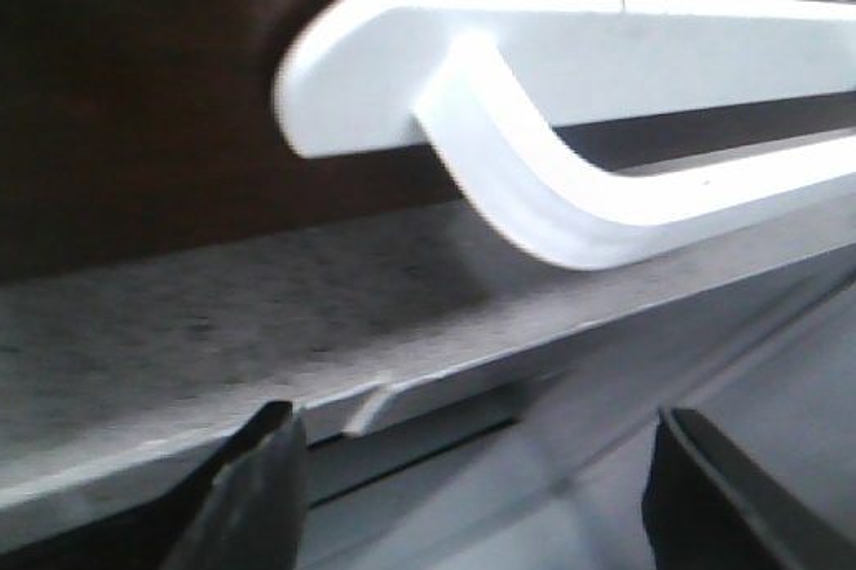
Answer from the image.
### How far is the drawer at <156, 83> from me, looking through this camera?
It's roughly 87 mm from the lens.

### Operator question: how far should I jog the arm left/right and up/down to center on the drawer at <156, 83>?
Move the gripper 35 mm left and 56 mm up.

